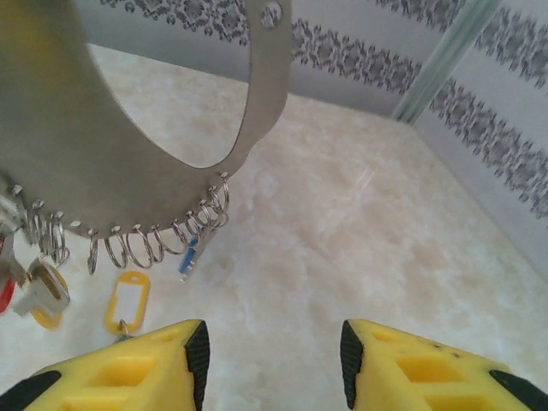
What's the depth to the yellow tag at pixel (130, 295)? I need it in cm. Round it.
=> About 23 cm.
